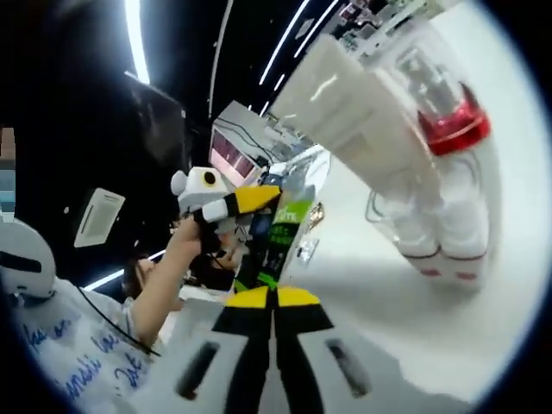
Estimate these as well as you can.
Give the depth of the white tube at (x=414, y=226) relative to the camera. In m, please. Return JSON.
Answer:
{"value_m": 0.061}
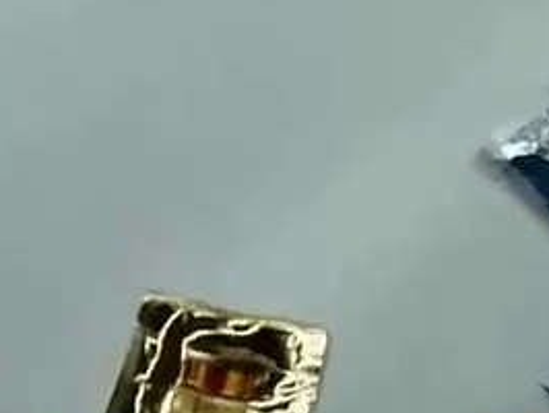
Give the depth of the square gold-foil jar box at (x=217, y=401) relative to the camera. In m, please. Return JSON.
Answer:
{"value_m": 0.126}
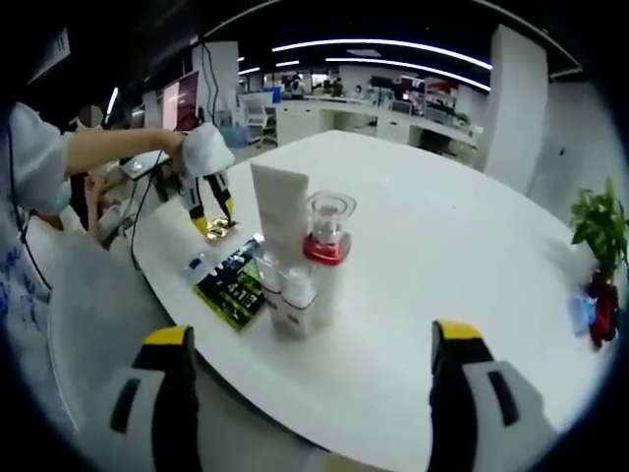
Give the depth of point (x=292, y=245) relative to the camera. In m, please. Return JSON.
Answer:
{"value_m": 0.188}
